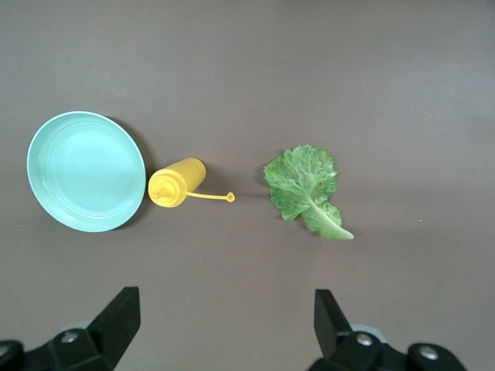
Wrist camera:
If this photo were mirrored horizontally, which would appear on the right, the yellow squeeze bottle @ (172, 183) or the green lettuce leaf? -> The yellow squeeze bottle.
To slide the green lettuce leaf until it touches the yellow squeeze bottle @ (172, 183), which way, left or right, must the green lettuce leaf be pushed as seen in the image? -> Left.
